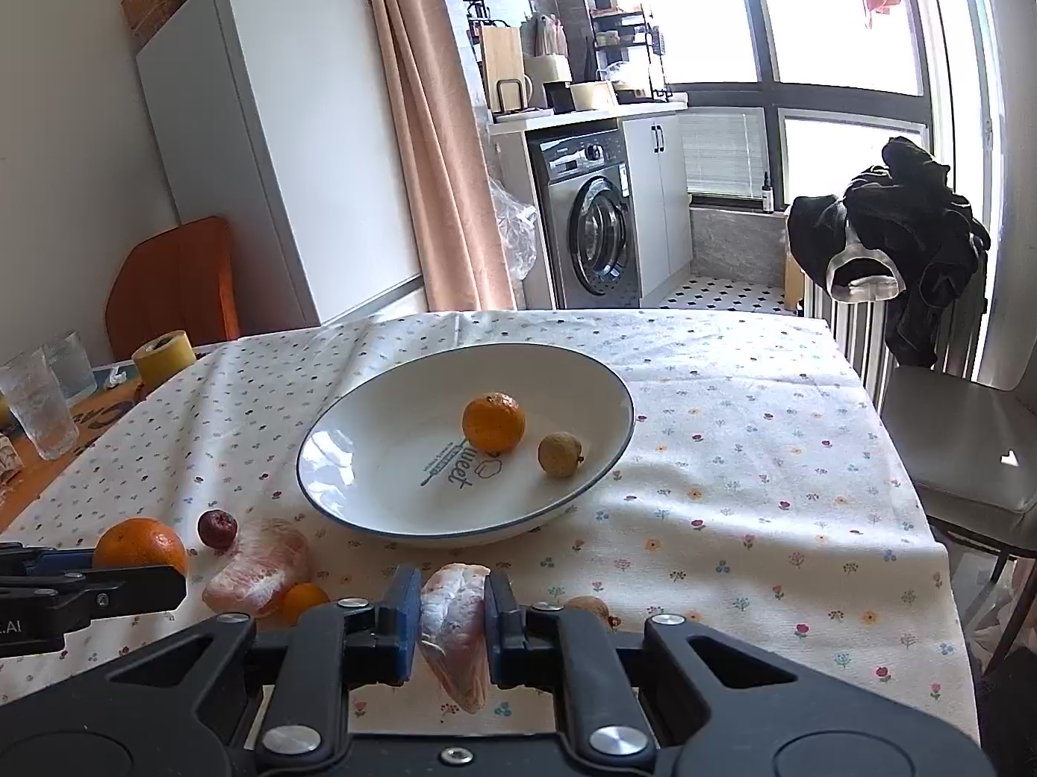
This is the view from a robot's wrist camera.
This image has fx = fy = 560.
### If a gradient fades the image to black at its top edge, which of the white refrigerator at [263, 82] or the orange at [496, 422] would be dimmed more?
the white refrigerator

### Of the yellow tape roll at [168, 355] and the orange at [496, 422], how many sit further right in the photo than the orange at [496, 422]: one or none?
none

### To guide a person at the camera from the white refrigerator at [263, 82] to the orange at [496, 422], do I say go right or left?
right

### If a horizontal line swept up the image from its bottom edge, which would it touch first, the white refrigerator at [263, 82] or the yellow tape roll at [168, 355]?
the yellow tape roll

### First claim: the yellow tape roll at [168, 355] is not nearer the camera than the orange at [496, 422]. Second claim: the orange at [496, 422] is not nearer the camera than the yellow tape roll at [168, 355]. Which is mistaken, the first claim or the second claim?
the second claim

